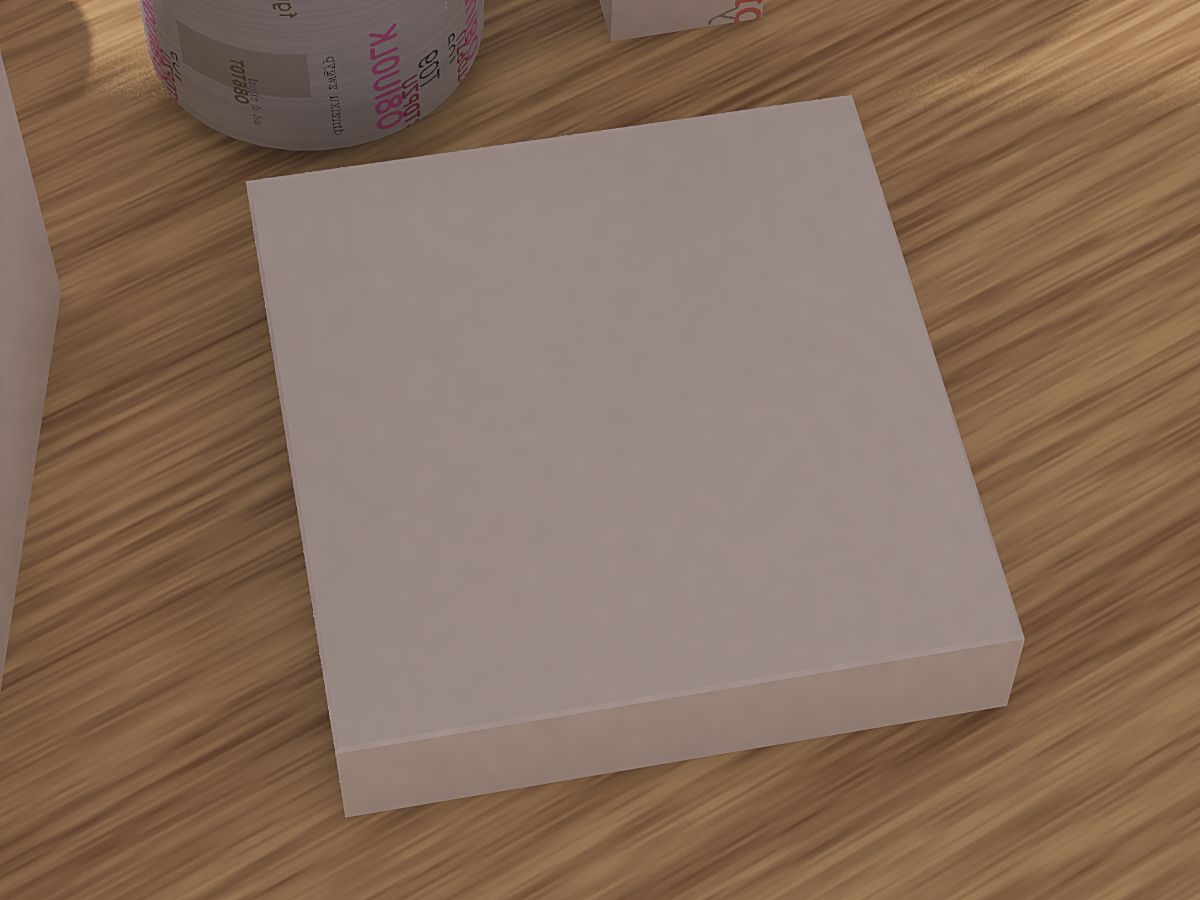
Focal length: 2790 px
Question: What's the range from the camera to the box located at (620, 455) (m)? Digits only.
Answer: 0.550

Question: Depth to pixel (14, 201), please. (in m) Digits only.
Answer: 0.557

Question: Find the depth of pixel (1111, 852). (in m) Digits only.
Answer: 0.534

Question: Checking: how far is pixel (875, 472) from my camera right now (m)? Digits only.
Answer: 0.548

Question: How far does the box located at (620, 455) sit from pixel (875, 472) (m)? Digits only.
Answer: 0.050

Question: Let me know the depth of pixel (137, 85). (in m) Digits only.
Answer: 0.639

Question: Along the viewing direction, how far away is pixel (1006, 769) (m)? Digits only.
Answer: 0.543

